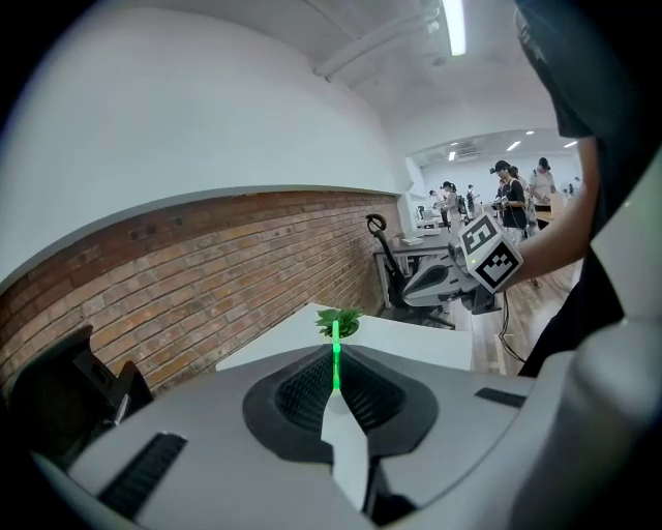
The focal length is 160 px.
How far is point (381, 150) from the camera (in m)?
1.858
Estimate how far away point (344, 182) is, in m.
1.131
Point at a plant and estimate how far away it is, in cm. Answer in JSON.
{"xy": [348, 317], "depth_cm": 46.9}
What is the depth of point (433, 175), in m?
4.922
